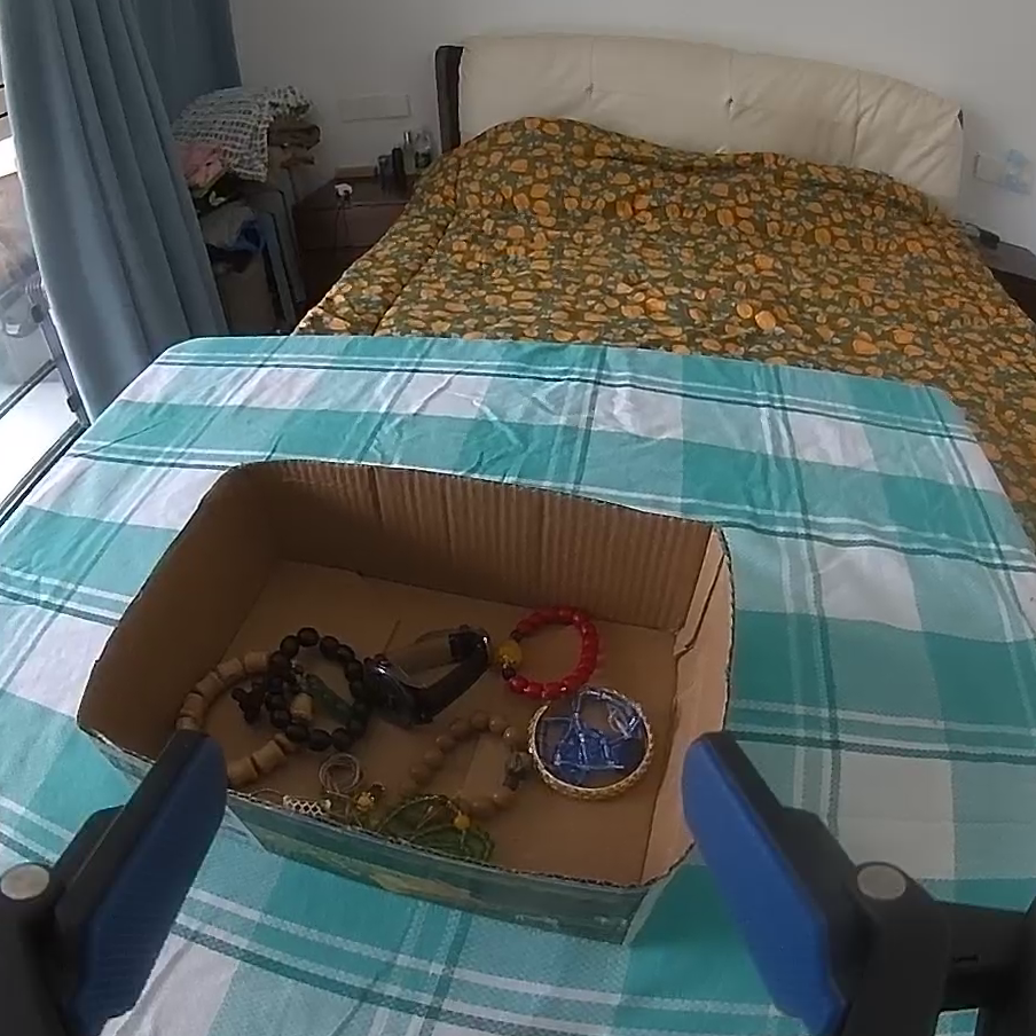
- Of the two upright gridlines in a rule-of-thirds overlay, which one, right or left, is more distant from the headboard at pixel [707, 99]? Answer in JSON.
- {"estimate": "left"}
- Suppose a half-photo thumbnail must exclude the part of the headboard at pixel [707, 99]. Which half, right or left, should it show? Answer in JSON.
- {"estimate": "left"}
